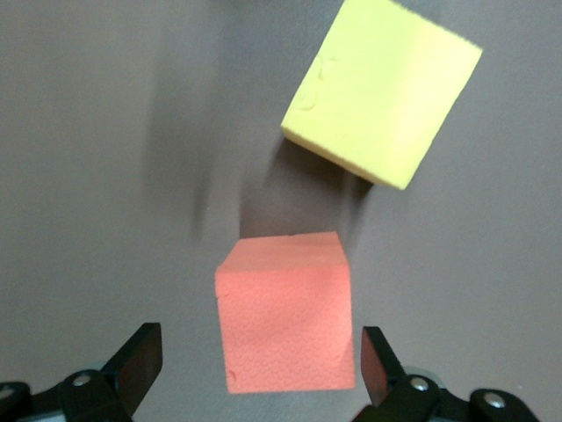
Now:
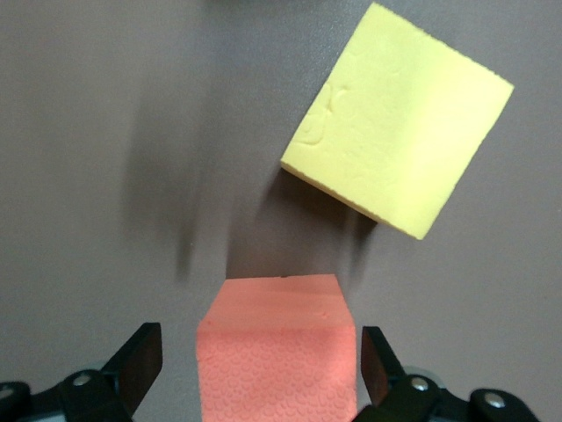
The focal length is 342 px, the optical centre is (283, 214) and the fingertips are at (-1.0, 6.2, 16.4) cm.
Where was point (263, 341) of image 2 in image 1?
[271, 279]
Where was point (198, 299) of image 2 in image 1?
[214, 257]
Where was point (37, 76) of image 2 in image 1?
[64, 62]
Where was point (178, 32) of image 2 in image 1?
[188, 19]
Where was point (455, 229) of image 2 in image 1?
[444, 186]
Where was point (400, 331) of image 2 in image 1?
[397, 292]
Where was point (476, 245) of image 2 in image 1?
[464, 201]
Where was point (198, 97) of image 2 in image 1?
[208, 77]
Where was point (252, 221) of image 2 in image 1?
[261, 187]
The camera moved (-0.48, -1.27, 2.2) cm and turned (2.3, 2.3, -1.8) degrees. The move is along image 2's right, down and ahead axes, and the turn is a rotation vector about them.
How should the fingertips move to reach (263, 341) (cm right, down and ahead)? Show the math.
Same point in image 1: (271, 279)
Lens distortion: small
With the camera's turn undone = (271, 279) rotated by (-2.3, -2.3, 1.8) degrees = (255, 293)
Disparity in y = 293 - 341 = -48 px
Pixels from centre = 293 - 214 = 79 px
Depth = (focal length * move down - pixels from centre * move ahead) / disparity = (342 * (-1.27) - 79 * 2.2) / (-48) = (-434.34 - 173.8) / (-48) = -608.14 / (-48) = 12.7 cm
Right of the camera = (x - centre x) * depth / focal length = (263 - 283) * 12.7 / 342 = -0.7 cm
Down from the camera = (y - centre y) * depth / focal length = (341 - 214) * 12.7 / 342 = 4.7 cm
From the fingertips = (right, down, depth) - fingertips = (-0.7, 4.7, 12.7) - (-1.0, 6.2, 16.4) = (0.3, -1.5, -3.7) cm
Is that point where the fingertips would close? maybe
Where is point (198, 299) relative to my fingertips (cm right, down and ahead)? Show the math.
Same point in image 1: (214, 257)
Lens distortion: small
With the camera's turn undone = (214, 257) rotated by (-2.3, -2.3, 1.8) degrees = (198, 269)
Disparity in y = 269 - 299 = -30 px
Pixels from centre = 269 - 214 = 55 px
Depth = (focal length * move down - pixels from centre * move ahead) / disparity = (342 * (-1.27) - 55 * 2.2) / (-30) = (-434.34 - 121) / (-30) = -555.34 / (-30) = 18.5 cm
Right of the camera = (x - centre x) * depth / focal length = (198 - 283) * 18.5 / 342 = -4.6 cm
Down from the camera = (y - centre y) * depth / focal length = (299 - 214) * 18.5 / 342 = 4.6 cm
From the fingertips = (right, down, depth) - fingertips = (-4.6, 4.6, 18.5) - (-1.0, 6.2, 16.4) = (-3.6, -1.6, 2.1) cm
Is that point where the fingertips would close? no
